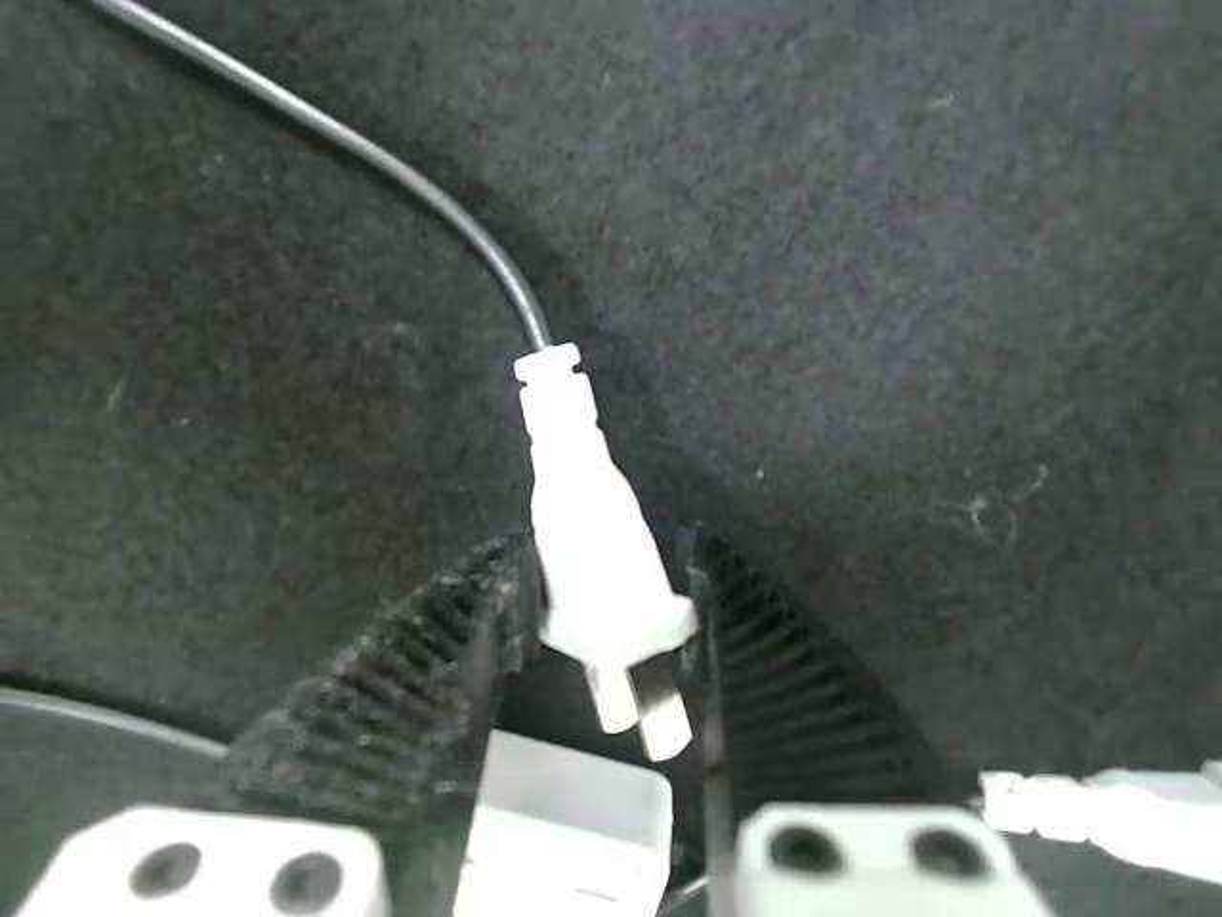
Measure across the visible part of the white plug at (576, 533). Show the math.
Actual size ≈ 5.3 cm
Edges: (519, 404), (675, 755)
Size in pixels = √((675 − 519)² + (755 − 404)²) = 384 px
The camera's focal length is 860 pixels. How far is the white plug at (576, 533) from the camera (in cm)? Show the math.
Depth = focal length × actual size ÷ size in pixels = 860 × 5.3 ÷ 384 = 11.9 cm
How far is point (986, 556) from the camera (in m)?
0.12
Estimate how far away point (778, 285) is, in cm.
11.1
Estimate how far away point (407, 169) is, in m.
0.11
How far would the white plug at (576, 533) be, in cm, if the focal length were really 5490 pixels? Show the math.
Depth = focal length × actual size ÷ size in pixels = 5490 × 5.3 ÷ 384 = 75.8 cm
